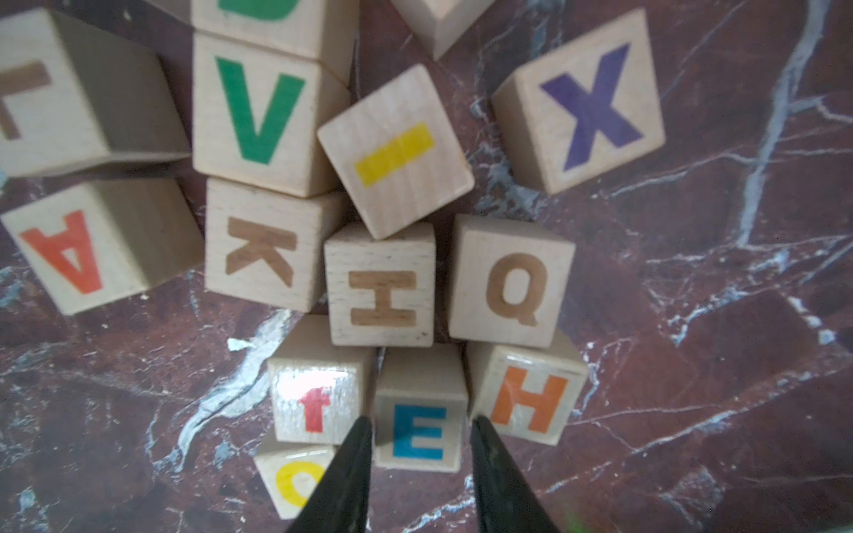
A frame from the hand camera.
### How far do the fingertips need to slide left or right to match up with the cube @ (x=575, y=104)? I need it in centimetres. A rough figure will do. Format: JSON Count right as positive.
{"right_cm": 4}

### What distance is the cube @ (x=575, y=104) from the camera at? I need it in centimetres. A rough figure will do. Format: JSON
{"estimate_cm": 7}

